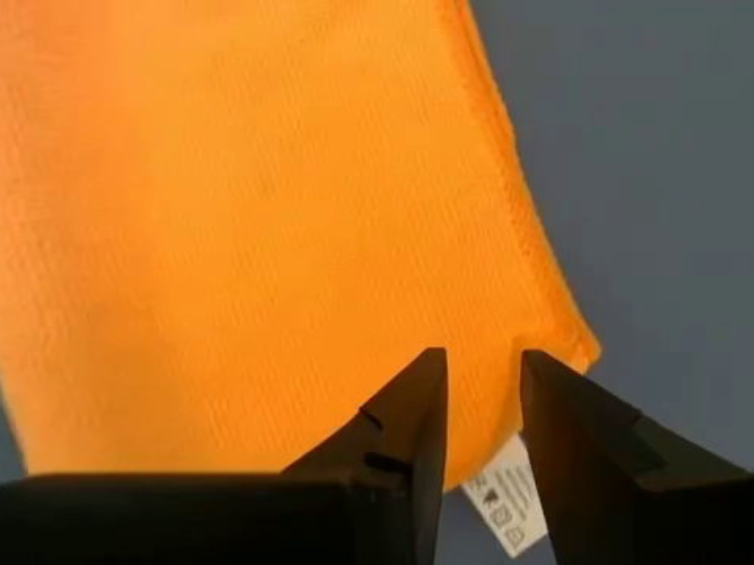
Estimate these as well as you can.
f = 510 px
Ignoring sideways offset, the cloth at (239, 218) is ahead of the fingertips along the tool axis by 1.7 inches.
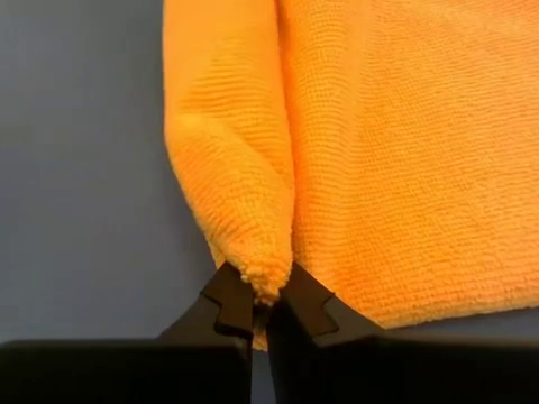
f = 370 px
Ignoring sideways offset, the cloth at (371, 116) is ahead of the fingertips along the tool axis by 1.7 inches.
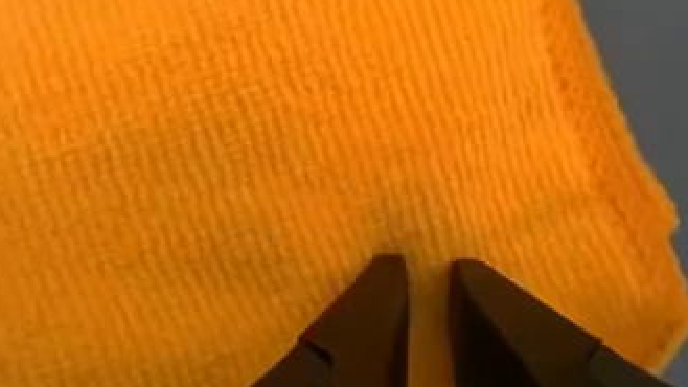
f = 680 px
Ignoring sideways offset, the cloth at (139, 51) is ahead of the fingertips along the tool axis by 0.4 inches.
